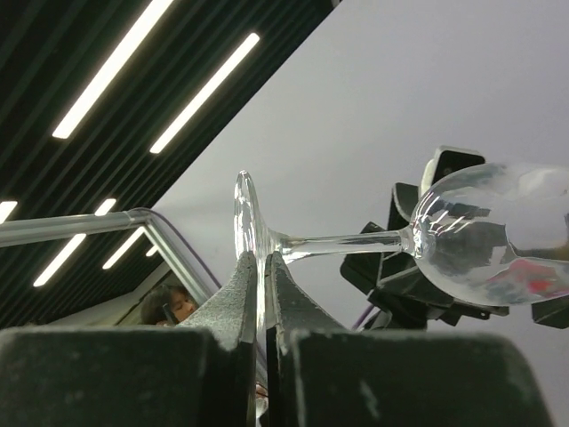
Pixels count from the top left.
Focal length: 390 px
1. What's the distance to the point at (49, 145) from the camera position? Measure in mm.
2145 mm.
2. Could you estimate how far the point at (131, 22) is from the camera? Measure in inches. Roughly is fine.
73 in.
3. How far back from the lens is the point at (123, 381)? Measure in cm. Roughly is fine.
3 cm.
